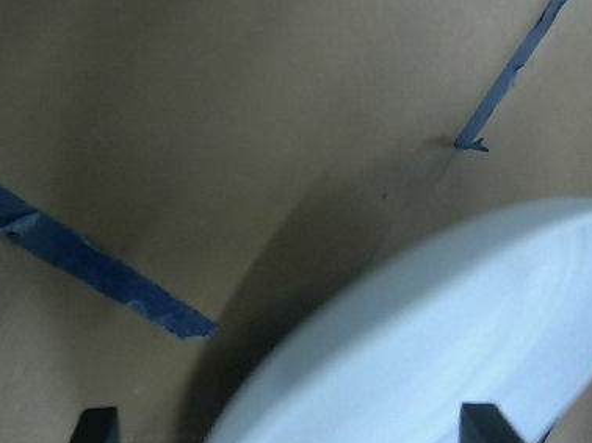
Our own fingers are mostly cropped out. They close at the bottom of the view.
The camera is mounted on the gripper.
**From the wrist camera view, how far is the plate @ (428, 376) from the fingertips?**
Approx. 16.1 cm

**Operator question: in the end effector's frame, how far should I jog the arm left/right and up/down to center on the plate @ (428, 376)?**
7.0 cm to the right, then 4.1 cm down

